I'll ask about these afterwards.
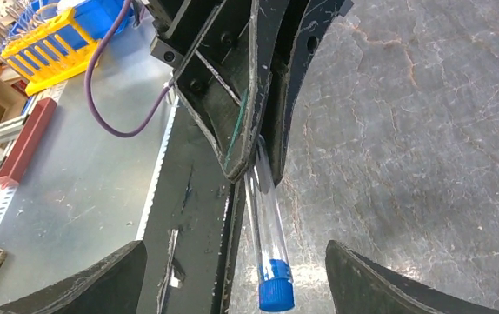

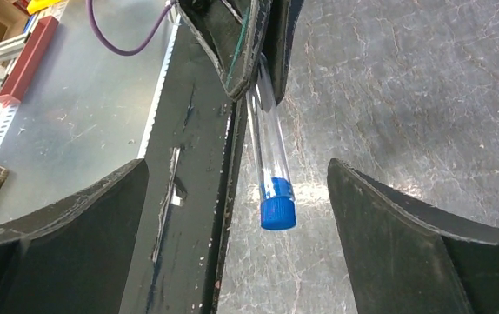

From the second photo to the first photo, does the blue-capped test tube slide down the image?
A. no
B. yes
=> B
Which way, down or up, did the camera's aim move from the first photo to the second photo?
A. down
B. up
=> A
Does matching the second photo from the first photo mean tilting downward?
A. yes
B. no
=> A
